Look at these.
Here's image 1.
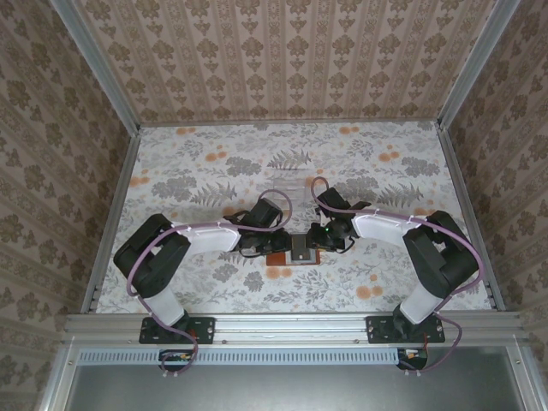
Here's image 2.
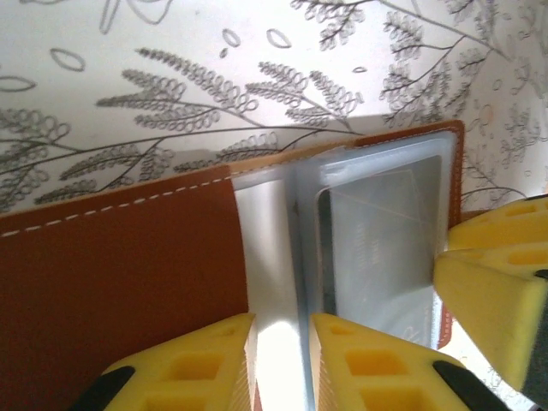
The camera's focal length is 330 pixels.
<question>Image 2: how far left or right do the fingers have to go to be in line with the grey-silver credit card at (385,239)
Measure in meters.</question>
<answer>Right by 0.031 m</answer>
